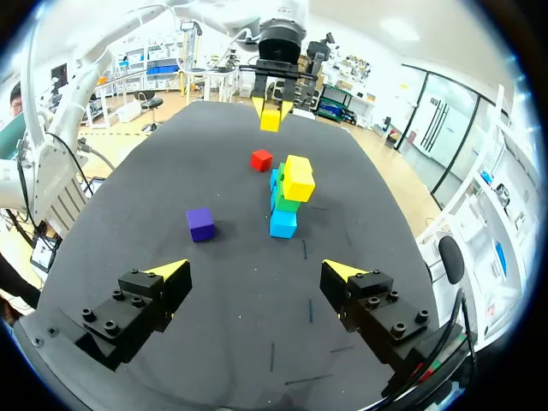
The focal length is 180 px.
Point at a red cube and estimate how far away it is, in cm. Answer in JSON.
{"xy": [261, 158], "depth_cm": 34.1}
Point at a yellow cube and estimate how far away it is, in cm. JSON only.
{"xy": [300, 184], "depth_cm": 20.5}
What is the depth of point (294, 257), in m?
0.23
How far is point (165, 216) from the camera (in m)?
0.24
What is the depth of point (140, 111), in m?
2.27
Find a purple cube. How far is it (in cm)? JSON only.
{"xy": [200, 220], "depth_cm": 21.1}
